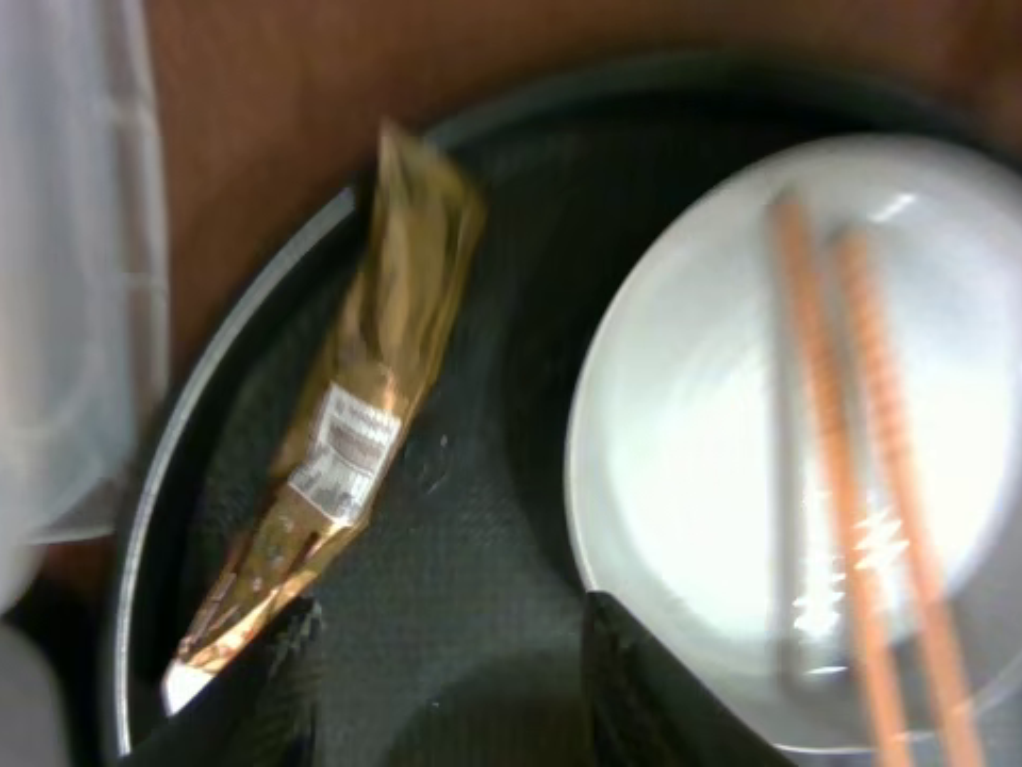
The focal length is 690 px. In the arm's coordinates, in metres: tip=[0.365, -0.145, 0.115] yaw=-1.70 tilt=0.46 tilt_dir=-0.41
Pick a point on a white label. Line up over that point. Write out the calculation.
White label: pixel (356, 429)
Where the gripper would land: (402, 487)
Offset right in the image ≈ -0.014 m
Offset up in the image ≈ 0.020 m
Image right, in the arm's axes = (cos(yaw), sin(yaw)) = (cos(-1.70), sin(-1.70)) = (-0.129, -0.992)
Image up, in the arm's axes = (-sin(yaw), cos(yaw)) = (0.992, -0.129)
Move = offset right × image right + offset up × image up = -0.014 × (-0.129, -0.992) + 0.020 × (0.992, -0.129) = (0.022, 0.011) m
New position = tip + move = (0.365, -0.145) + (0.022, 0.011) = (0.387, -0.134) m
Distance to move = √(0.022² + 0.011²) = 0.025 m
Already lined up (within 0.02 m)? 0.025 ≥ 0.02, so no
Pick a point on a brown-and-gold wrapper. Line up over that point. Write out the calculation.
Brown-and-gold wrapper: pixel (375, 371)
Where the gripper would land: (402, 487)
Offset right in the image ≈ -0.009 m
Offset up in the image ≈ 0.035 m
Image right, in the arm's axes = (cos(yaw), sin(yaw)) = (cos(-1.70), sin(-1.70)) = (-0.129, -0.992)
Image up, in the arm's axes = (-sin(yaw), cos(yaw)) = (0.992, -0.129)
Move = offset right × image right + offset up × image up = -0.009 × (-0.129, -0.992) + 0.035 × (0.992, -0.129) = (0.036, 0.004) m
New position = tip + move = (0.365, -0.145) + (0.036, 0.004) = (0.401, -0.141) m
Distance to move = √(0.036² + 0.004²) = 0.036 m
Already lined up (within 0.02 m)? 0.036 ≥ 0.02, so no
